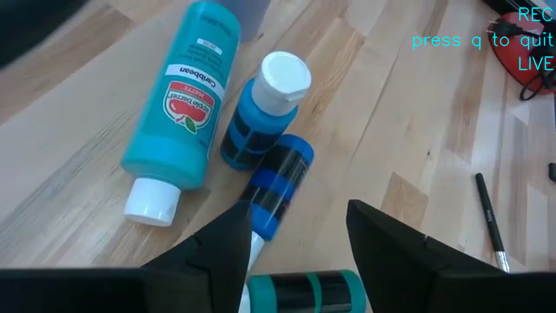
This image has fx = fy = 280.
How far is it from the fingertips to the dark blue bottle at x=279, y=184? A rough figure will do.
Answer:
Looks like 8 cm.
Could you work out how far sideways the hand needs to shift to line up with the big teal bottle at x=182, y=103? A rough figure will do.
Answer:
7 cm left.
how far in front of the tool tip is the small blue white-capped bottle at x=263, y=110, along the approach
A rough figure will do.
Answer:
The small blue white-capped bottle at x=263, y=110 is 6 cm ahead.
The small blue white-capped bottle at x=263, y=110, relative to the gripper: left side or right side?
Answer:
Left.
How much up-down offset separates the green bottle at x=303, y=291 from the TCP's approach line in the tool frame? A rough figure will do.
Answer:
Roughly 8 cm down.
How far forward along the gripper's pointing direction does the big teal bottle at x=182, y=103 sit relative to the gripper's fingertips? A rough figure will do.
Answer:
Roughly 8 cm ahead of the tips.
